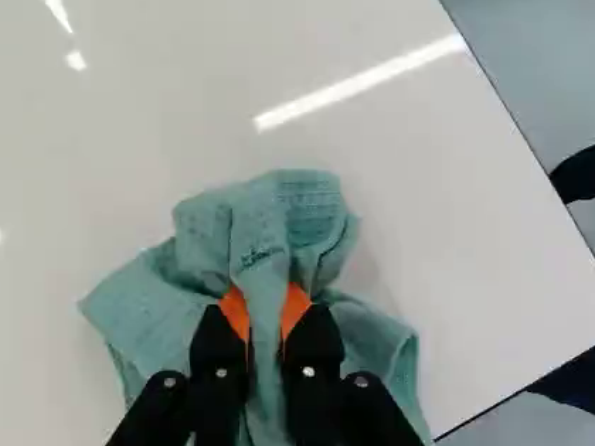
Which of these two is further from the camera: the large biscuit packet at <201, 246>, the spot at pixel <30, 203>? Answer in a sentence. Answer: I don't see a large biscuit packet.
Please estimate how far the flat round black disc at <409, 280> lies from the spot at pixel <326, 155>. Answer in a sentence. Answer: There isn't a flat round black disc in this view.
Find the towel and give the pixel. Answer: <285, 218>
